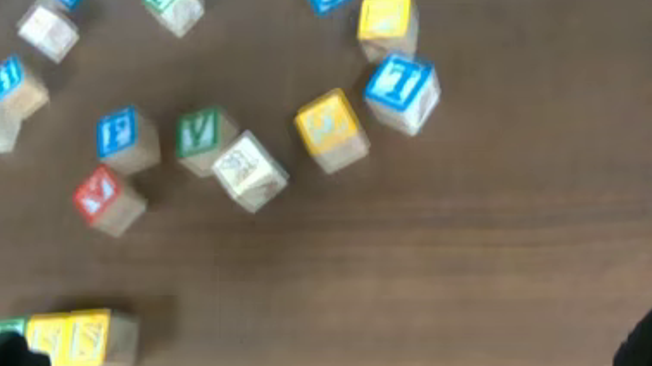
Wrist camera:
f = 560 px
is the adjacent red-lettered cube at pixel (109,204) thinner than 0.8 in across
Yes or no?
No.
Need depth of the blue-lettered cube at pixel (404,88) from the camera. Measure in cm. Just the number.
32.7
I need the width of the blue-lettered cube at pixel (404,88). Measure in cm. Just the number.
3.9
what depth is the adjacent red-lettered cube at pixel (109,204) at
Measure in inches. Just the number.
14.5
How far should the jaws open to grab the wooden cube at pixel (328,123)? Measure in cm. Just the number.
3.4
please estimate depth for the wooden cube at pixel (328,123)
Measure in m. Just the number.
0.335
